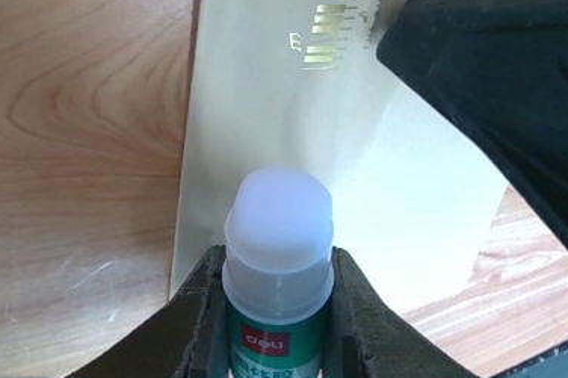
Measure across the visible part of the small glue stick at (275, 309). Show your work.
Physical size ~ 1.6 cm
Edges: (228, 309), (325, 309)
Size in pixels = 325 - 228 = 97 px
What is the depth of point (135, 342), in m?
0.09
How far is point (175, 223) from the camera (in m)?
0.14
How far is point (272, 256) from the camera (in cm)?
9.9
